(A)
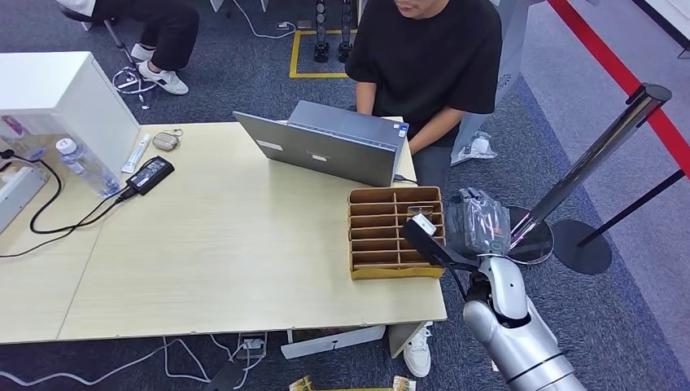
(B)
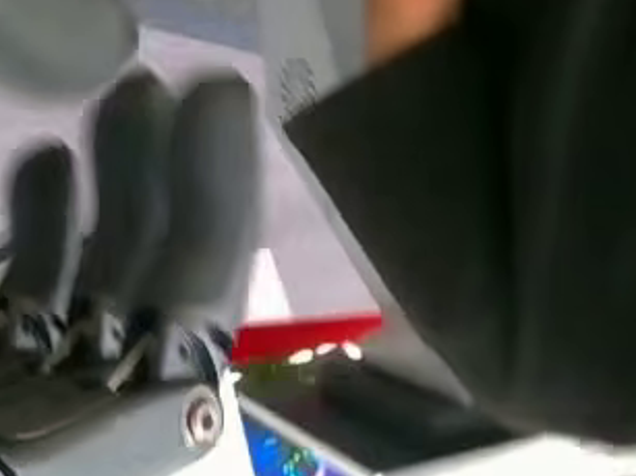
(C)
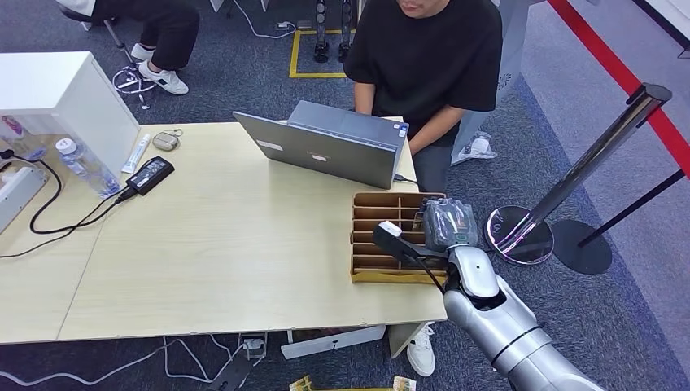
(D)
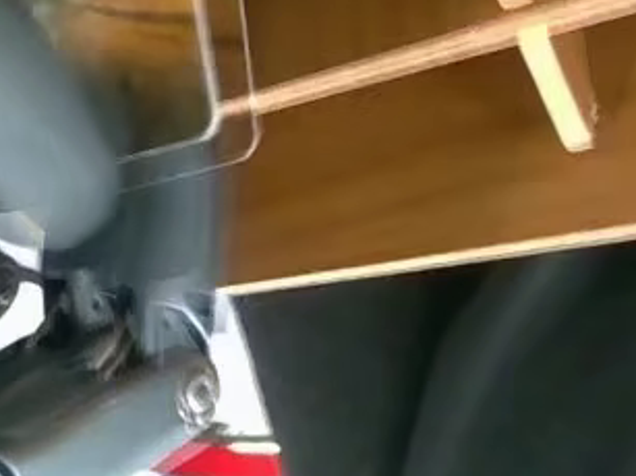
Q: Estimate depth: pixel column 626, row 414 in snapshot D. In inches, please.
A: 25.8
